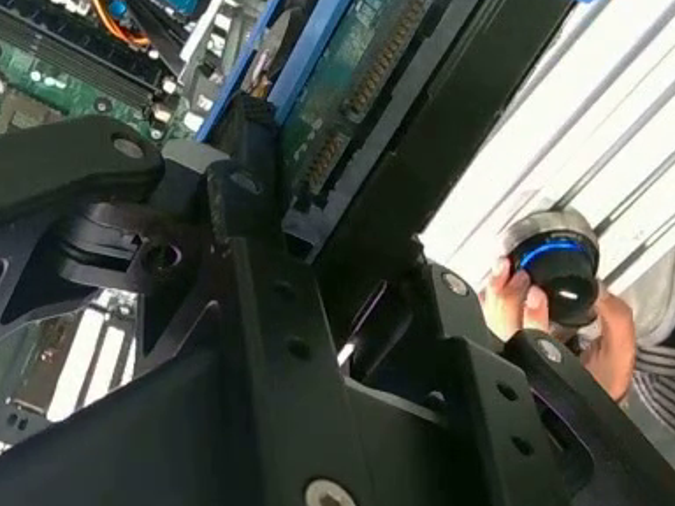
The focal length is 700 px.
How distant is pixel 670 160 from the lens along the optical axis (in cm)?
50.1

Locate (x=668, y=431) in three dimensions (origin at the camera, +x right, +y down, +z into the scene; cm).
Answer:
(38.9, 20.9, 87.9)

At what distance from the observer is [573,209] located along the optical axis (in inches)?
20.58

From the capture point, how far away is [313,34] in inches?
5.71

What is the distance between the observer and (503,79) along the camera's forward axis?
0.110 m

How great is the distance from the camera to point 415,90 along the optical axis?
111mm

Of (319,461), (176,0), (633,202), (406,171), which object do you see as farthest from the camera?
(633,202)

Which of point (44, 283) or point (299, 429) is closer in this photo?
point (299, 429)

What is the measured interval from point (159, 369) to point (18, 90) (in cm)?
40.5

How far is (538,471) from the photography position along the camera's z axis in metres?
0.084

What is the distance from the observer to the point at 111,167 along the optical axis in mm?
102

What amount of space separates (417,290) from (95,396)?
1.350 feet

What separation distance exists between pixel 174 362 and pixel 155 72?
14.05 inches

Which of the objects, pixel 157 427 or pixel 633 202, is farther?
pixel 633 202

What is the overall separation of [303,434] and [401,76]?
0.210 feet

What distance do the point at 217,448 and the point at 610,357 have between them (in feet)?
1.707

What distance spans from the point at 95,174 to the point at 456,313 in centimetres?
6.2

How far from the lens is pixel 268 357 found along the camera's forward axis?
0.077 metres

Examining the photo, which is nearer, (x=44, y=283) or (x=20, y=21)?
(x=44, y=283)

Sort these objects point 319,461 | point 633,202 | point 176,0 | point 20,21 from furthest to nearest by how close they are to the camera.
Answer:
point 633,202 > point 20,21 > point 176,0 > point 319,461

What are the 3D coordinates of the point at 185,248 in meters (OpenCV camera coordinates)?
(-0.024, -0.001, 0.108)

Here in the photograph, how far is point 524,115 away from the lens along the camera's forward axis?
476mm

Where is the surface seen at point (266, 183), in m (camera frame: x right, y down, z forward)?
(-0.013, -0.012, 0.122)
